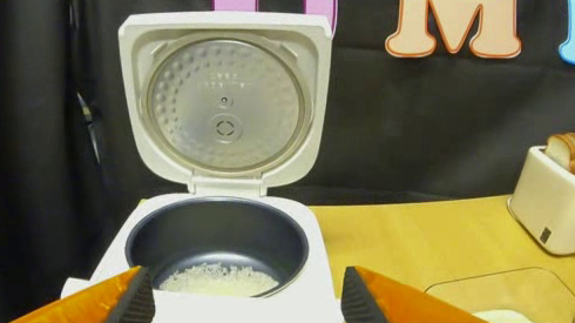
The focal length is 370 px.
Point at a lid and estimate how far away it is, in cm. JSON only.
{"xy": [223, 68], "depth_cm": 39.2}
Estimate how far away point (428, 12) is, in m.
0.655
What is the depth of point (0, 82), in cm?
55.0
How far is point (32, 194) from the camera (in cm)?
63.2
